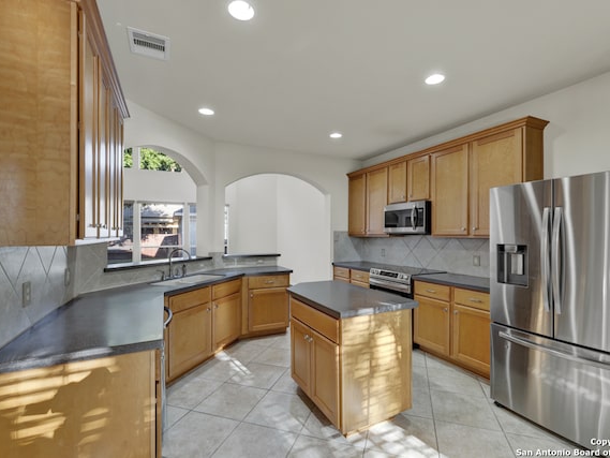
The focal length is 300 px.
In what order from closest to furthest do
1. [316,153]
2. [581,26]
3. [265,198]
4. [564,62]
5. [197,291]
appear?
1. [581,26]
2. [564,62]
3. [197,291]
4. [316,153]
5. [265,198]

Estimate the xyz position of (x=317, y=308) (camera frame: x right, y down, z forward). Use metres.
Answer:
(0.10, 0.57, 2.19)

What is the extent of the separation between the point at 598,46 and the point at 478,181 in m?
1.31

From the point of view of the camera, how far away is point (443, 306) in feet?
10.2

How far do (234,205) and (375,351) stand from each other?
273 inches

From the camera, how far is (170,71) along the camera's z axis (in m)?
2.45

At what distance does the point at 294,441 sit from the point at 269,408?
450 millimetres

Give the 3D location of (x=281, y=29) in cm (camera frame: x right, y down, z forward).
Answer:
(-14, -125, 192)

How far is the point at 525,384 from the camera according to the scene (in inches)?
84.4

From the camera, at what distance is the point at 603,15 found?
1704 mm

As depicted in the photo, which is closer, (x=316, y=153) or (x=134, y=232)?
(x=316, y=153)

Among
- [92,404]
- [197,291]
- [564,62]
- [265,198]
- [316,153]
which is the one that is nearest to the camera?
[92,404]

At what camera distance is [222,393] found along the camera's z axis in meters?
2.66

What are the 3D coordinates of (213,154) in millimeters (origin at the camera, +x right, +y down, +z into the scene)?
(-1238, -1010, 4218)

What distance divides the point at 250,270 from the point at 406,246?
2228mm

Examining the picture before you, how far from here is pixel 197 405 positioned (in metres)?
2.46

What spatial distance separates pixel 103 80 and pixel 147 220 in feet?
23.6

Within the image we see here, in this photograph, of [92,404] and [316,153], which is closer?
[92,404]

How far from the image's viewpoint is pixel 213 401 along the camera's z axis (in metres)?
2.52

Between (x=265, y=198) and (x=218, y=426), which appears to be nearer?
(x=218, y=426)

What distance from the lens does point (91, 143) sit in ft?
4.82

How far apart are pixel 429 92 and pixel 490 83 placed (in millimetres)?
488

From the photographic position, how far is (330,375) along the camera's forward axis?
2.05 m
